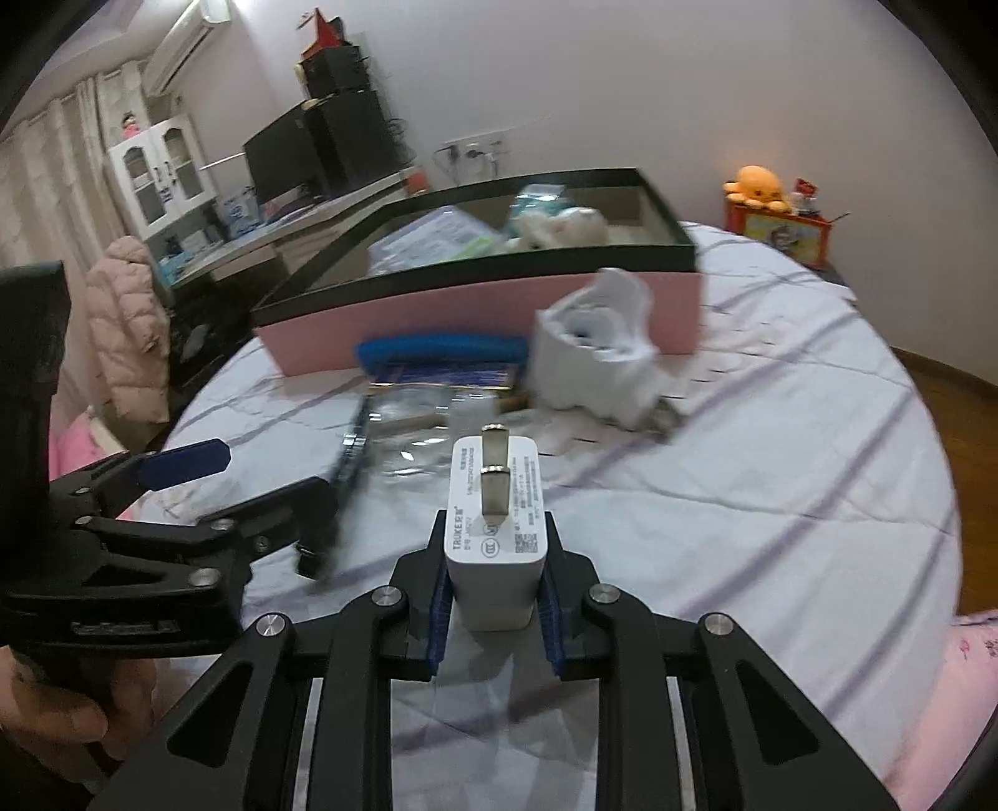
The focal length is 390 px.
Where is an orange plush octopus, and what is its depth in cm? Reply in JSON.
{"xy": [756, 187], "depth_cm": 71.1}
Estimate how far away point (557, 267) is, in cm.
16.5
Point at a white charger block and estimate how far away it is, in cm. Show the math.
Location: (497, 556)
Opposite edges: (446, 533), (546, 533)
Span in the image = 546 - 446 = 100 px
Actual span ≈ 2.2 cm
Distance = focal length · actual span / span in the image = 390 · 2.2 / 100 = 8.6 cm
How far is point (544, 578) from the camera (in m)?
0.084
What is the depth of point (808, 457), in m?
0.119
